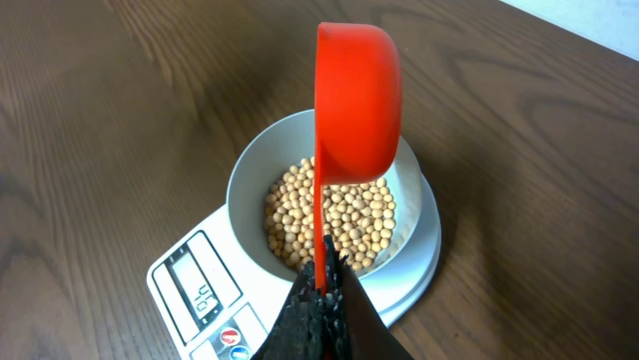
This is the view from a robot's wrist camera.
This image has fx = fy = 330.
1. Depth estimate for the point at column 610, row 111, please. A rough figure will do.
28cm, roughly.
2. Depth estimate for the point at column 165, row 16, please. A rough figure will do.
46cm, roughly.
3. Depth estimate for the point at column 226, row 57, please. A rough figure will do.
40cm, roughly.
